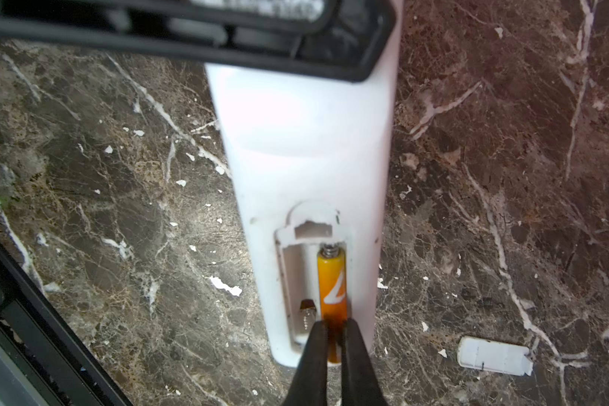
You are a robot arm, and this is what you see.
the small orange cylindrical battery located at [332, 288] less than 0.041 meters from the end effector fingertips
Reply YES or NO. YES
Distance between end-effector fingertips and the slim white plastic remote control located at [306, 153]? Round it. 7 centimeters
